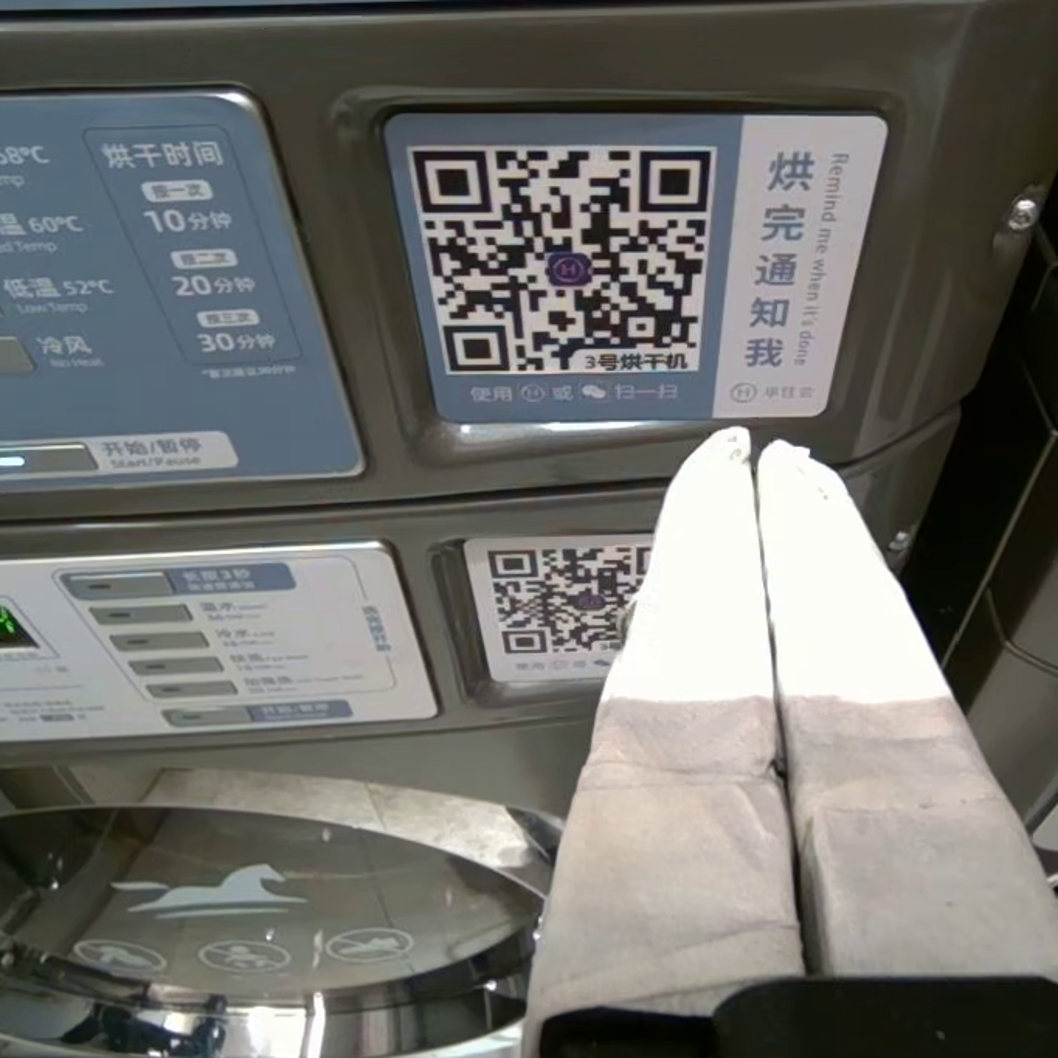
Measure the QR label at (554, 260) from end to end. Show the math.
Real size ≈ 6.5 cm
Edge pixels: (425, 260), (708, 260)
Size in pixels = 708 − 425 = 283 px
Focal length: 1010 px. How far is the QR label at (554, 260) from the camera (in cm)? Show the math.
Distance = focal length × real size / size in pixels = 1010 × 6.5 / 283 = 23.2 cm
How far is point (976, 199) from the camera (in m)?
0.249
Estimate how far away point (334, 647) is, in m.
0.333
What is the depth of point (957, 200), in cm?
24.5
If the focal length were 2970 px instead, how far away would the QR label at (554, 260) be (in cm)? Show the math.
Distance = focal length × real size / size in pixels = 2970 × 6.5 / 283 = 68.2 cm
